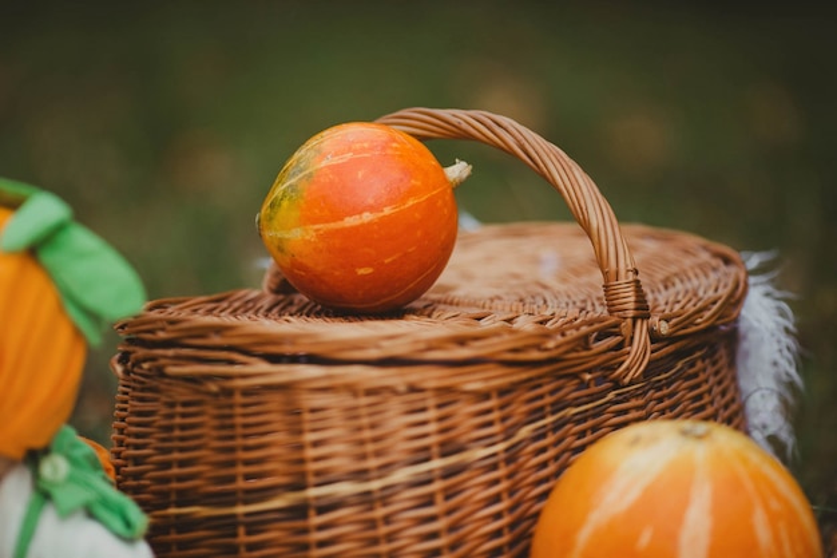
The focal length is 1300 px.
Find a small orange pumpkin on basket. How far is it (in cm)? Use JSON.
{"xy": [361, 218], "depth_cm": 79.0}
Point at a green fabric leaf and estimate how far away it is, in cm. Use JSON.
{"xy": [84, 486], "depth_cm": 69.0}
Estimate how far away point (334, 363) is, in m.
0.715
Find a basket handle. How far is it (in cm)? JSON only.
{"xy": [575, 198], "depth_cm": 80.5}
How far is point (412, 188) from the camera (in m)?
0.803
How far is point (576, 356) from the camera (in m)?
0.746
